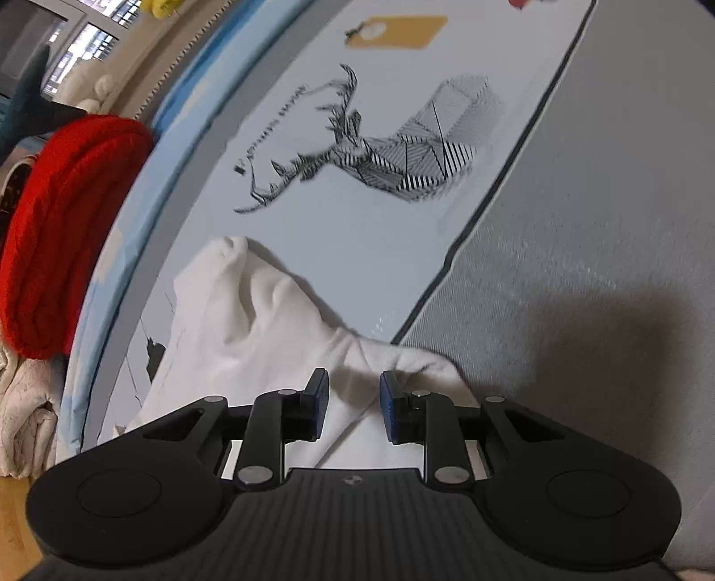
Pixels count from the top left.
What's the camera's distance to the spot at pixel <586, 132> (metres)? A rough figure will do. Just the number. 0.16
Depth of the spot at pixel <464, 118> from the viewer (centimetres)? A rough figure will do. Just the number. 21
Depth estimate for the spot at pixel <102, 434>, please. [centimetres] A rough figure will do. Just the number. 43
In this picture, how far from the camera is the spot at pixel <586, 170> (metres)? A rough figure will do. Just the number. 0.16
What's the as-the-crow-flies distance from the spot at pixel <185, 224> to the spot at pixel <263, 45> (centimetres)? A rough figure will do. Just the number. 33
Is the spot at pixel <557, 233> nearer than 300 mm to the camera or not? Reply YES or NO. YES
